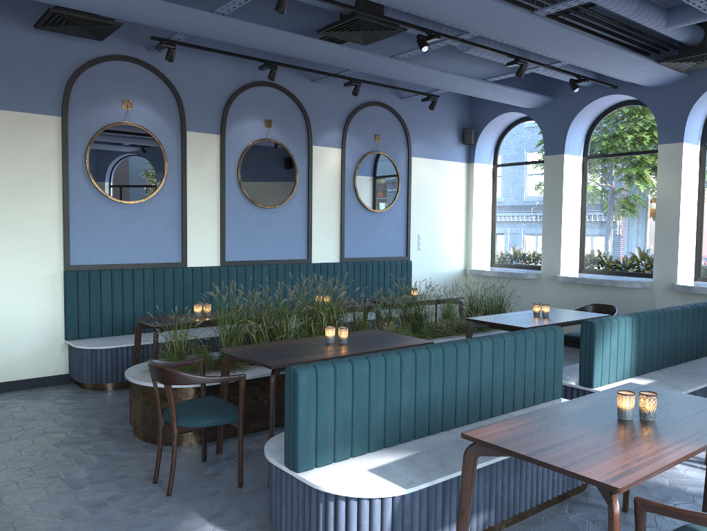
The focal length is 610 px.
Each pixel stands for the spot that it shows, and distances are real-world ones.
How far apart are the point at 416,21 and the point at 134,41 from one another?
2973 mm

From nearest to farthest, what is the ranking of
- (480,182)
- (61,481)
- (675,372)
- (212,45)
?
(61,481) → (675,372) → (212,45) → (480,182)

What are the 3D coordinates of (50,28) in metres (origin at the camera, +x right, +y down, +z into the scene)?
(-2.79, -2.18, 5.62)

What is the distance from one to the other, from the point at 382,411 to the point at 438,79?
5.18m

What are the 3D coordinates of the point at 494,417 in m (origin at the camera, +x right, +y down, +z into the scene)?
(0.87, 0.94, 3.79)

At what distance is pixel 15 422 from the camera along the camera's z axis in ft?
16.4

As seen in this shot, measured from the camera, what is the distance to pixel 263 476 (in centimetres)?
396

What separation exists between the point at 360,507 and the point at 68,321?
14.8ft

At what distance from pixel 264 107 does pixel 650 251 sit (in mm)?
5361

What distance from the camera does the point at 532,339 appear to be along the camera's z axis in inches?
157

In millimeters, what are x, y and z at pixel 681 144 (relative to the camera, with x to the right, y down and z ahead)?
(3921, -1439, 7313)

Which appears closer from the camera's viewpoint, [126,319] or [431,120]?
[126,319]

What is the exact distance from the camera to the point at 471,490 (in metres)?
2.58

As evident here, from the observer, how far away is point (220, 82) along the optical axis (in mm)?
7113

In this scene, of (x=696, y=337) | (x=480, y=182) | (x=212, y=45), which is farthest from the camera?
(x=480, y=182)

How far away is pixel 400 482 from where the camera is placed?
281 cm

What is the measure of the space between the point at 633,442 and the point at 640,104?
690 cm

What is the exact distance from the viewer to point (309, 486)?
287 centimetres

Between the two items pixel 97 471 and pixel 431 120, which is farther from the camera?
pixel 431 120

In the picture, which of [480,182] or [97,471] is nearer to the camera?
[97,471]

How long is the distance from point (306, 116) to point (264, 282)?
2.19 metres

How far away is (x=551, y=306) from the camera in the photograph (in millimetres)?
8759

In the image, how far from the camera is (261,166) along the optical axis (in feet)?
24.6
